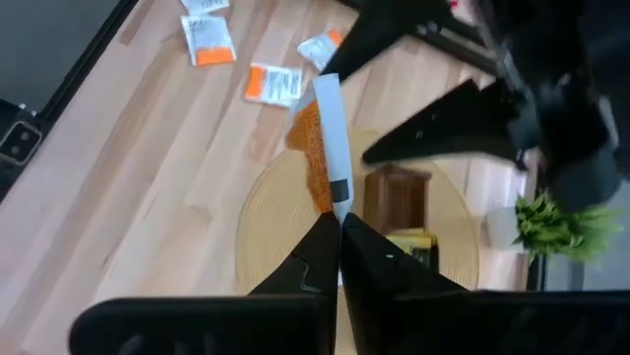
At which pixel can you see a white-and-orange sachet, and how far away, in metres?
(325,148), 0.098 metres

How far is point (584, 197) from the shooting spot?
0.491ft

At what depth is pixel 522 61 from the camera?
12.9cm

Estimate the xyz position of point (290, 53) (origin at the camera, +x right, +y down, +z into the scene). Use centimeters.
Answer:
(-3.6, -19.3, 51.5)

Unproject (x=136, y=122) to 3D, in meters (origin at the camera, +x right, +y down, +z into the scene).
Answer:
(-0.238, -0.069, 0.429)

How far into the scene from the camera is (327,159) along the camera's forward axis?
98mm

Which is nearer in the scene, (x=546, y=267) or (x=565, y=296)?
(x=565, y=296)

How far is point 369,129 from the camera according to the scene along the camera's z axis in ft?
1.68

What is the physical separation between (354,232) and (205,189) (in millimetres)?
373

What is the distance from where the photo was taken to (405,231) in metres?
0.41

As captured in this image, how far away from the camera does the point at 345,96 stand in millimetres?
518

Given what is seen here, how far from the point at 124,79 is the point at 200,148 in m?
0.14

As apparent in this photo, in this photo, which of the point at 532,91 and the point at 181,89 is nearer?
the point at 532,91

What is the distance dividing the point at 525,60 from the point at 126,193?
0.43 meters

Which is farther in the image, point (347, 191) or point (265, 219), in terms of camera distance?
point (265, 219)

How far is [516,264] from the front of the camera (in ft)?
1.69

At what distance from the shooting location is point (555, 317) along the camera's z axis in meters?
0.04

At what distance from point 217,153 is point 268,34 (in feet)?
0.71
